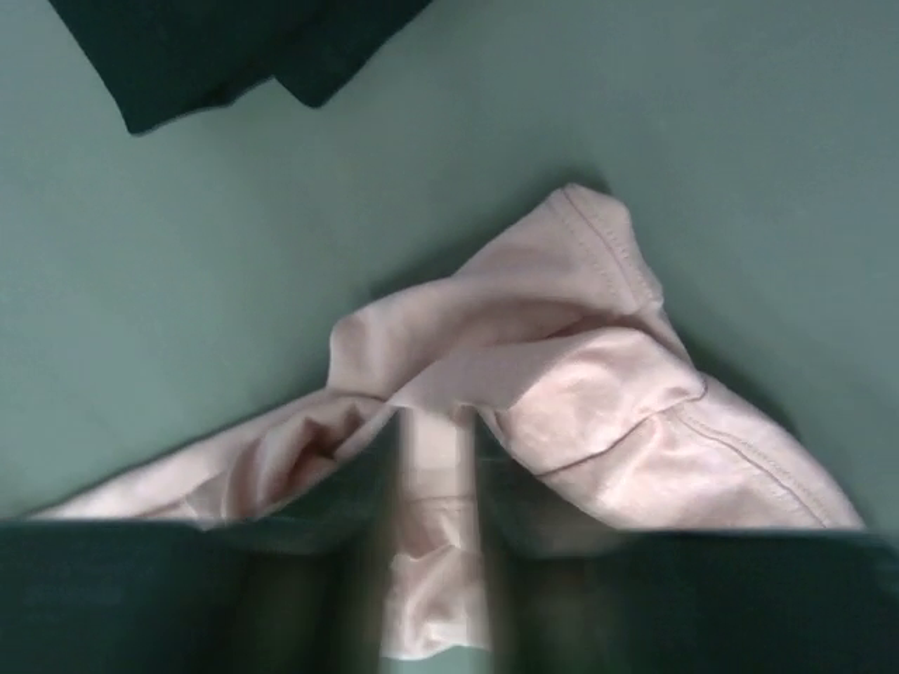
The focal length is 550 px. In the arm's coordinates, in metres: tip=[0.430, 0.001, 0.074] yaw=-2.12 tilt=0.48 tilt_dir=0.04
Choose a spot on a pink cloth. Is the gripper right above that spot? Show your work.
Pink cloth: pixel (548, 336)
Where the gripper would land: (446, 395)
Offset right in the picture ≈ 0.025 m
Offset up in the picture ≈ 0.011 m
Picture right, in the arm's axes = (cos(yaw), sin(yaw)) = (cos(-2.12), sin(-2.12)) = (-0.522, -0.853)
Picture up, in the arm's axes = (-sin(yaw), cos(yaw)) = (0.853, -0.522)
Move = offset right · picture right + offset up · picture up = 0.025 · (-0.522, -0.853) + 0.011 · (0.853, -0.522) = (-0.004, -0.027) m
Goal = tip + move = (0.430, 0.001) + (-0.004, -0.027) = (0.426, -0.026) m
Distance to move = √((-0.004)² + (-0.027)²) = 0.027 m
Lined up (within 0.02 m)? 0.027 ≥ 0.02, so no
